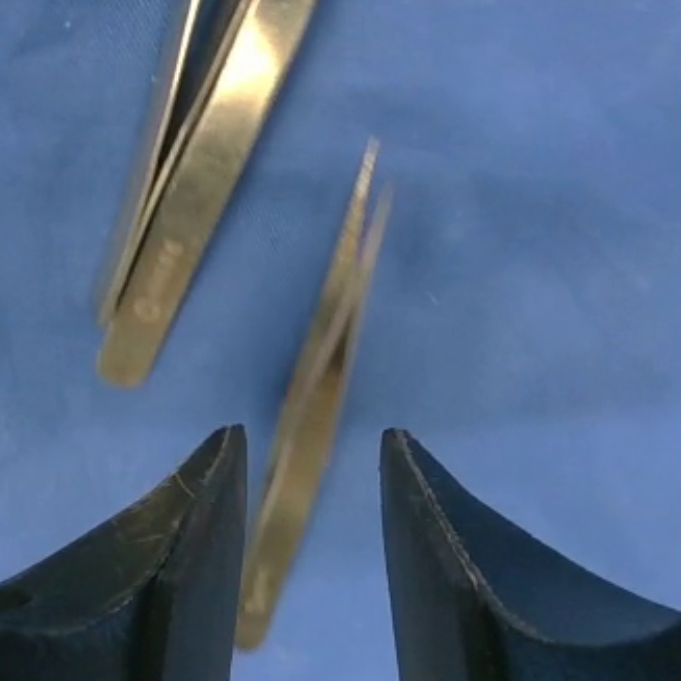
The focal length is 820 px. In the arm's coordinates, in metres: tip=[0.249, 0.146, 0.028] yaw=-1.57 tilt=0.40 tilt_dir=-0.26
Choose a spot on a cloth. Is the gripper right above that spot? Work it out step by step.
Cloth: pixel (657, 73)
Spot straight below the gripper: (303, 399)
Gap right in the picture ≈ 0.058 m
Gap up in the picture ≈ 0.064 m
Picture right, in the arm's axes = (cos(yaw), sin(yaw)) = (cos(-1.57), sin(-1.57)) = (0.001, -1.000)
Picture up, in the arm's axes = (-sin(yaw), cos(yaw)) = (1.000, 0.001)
Move = gap right * picture right + gap up * picture up = 0.058 * (0.001, -1.000) + 0.064 * (1.000, 0.001) = (0.064, -0.058) m
New position = tip + move = (0.249, 0.146) + (0.064, -0.058) = (0.313, 0.088) m
Length of the move = sqrt(0.064^2 + (-0.058)^2) = 0.086 m
Lined up (within 0.02 m)? 0.086 >= 0.02, so no
